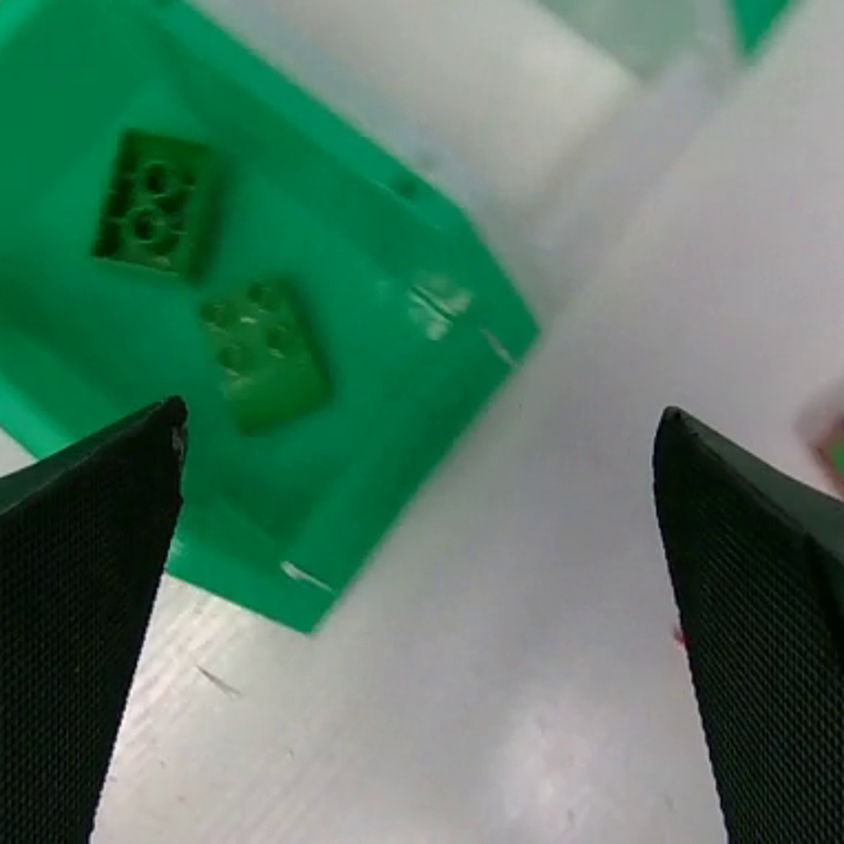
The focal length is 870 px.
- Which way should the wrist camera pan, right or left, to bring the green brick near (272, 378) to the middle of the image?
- Left.
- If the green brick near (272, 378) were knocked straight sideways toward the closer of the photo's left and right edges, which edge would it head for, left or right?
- Left.
